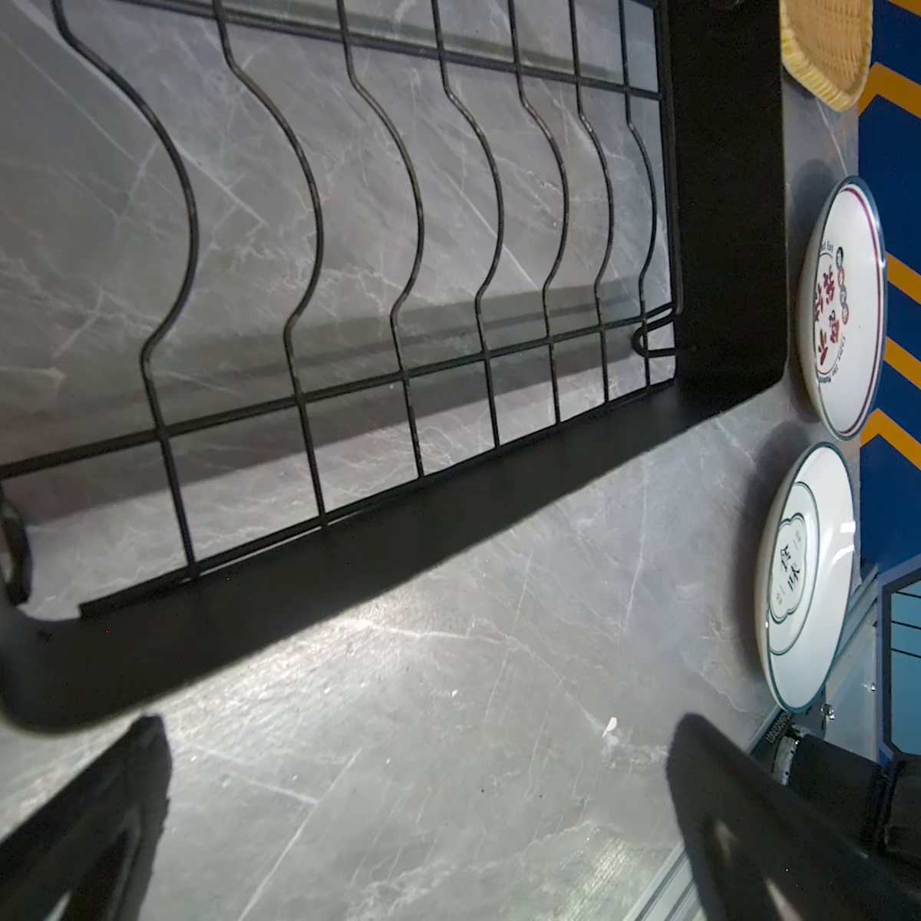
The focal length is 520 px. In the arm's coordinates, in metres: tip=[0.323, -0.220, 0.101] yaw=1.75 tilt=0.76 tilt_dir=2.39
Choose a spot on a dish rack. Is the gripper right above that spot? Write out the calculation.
Dish rack: at (731, 161)
Where the gripper would land: (261, 613)
Offset right in the image ≈ 0.192 m
Offset up in the image ≈ 0.164 m
Image right, in the arm's axes = (cos(yaw), sin(yaw)) = (cos(1.75), sin(1.75)) = (-0.178, 0.984)
Image up, in the arm's axes = (-sin(yaw), cos(yaw)) = (-0.984, -0.178)
Move = offset right * image right + offset up * image up = 0.192 * (-0.178, 0.984) + 0.164 * (-0.984, -0.178) = (-0.196, 0.160) m
Goal = tip + move = (0.323, -0.220) + (-0.196, 0.160) = (0.127, -0.060) m
Length of the move = sqrt((-0.196)^2 + 0.160^2) = 0.253 m
Lined up (within 0.02 m)? 0.253 >= 0.02, so no
